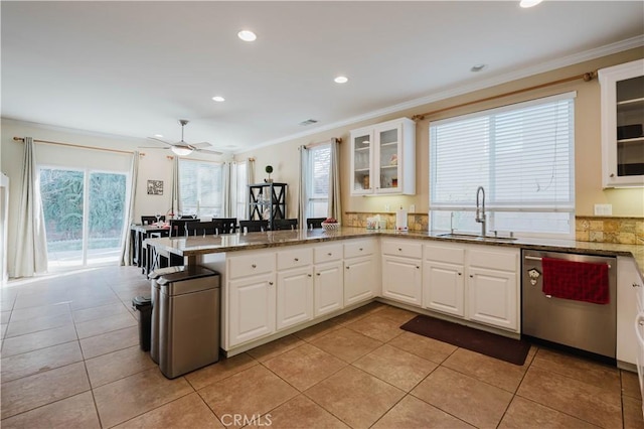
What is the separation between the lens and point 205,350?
2312 mm

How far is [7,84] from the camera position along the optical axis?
11.9 feet

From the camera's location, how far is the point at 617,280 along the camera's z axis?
2258mm

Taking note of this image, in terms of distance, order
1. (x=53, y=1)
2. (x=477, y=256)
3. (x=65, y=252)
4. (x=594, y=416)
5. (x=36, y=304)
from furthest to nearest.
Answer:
(x=65, y=252) → (x=36, y=304) → (x=477, y=256) → (x=53, y=1) → (x=594, y=416)

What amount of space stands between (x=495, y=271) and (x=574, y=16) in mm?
2179

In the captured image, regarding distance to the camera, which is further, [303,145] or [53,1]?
[303,145]

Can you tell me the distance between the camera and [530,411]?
182 centimetres

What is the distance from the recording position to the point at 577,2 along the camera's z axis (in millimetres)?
2158

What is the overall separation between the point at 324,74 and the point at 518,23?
1.84 m

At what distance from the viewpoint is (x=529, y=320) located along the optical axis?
105 inches

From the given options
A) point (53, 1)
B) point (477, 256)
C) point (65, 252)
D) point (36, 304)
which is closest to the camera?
point (53, 1)

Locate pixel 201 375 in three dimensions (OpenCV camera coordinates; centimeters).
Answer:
(-90, 120, 221)

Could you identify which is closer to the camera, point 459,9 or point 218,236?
point 459,9

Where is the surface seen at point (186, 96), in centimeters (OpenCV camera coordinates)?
(-184, -161, 400)

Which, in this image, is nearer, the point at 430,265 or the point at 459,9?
the point at 459,9

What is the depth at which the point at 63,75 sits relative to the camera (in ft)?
11.0

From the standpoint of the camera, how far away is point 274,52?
2875mm

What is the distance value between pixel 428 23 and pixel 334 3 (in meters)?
0.82

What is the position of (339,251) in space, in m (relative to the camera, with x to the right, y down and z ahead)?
(0.20, 0.41, 3.27)

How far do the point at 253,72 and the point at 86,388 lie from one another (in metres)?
3.19

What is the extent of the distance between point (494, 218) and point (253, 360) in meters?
3.04

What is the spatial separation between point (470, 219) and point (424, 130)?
1.35 metres

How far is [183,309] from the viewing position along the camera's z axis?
217cm
